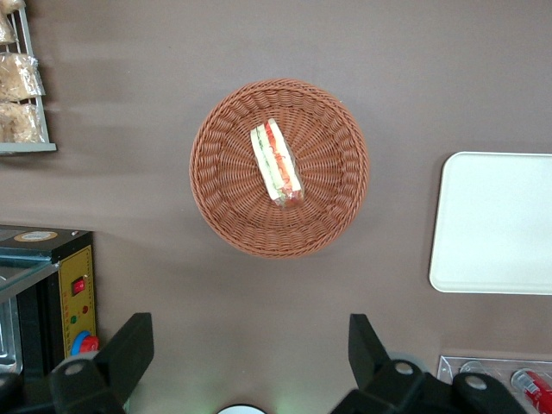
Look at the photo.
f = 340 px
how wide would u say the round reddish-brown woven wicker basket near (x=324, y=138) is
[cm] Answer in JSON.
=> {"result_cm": 28.9}
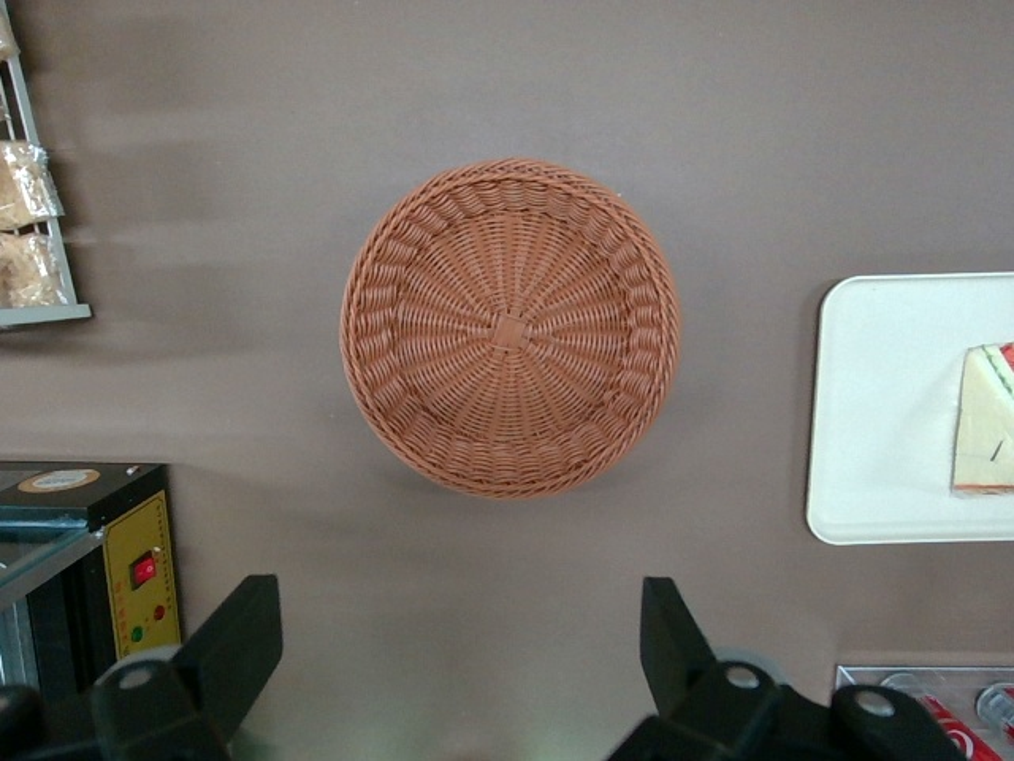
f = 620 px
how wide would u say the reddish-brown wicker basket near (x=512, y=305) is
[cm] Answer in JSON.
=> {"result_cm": 29.0}
